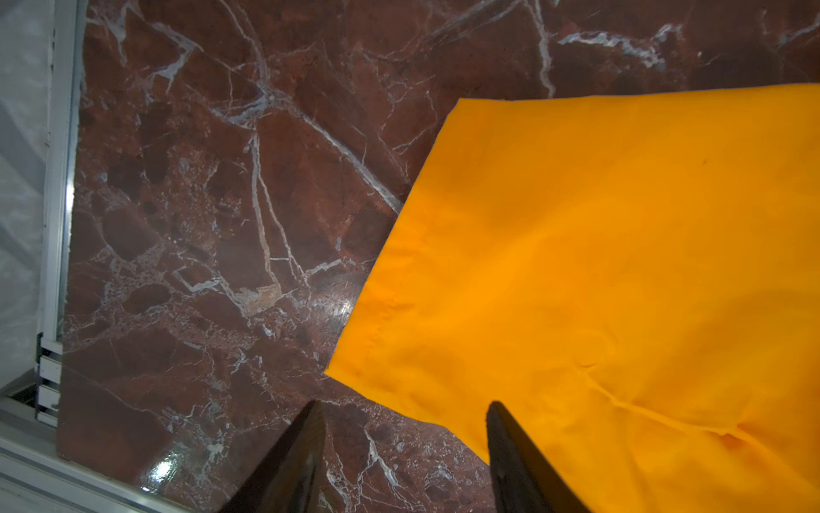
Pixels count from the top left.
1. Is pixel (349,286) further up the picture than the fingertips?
yes
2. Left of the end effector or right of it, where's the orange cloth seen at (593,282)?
right
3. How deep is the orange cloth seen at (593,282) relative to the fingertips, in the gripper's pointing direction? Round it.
7 cm
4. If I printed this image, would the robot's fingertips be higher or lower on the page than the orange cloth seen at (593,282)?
lower
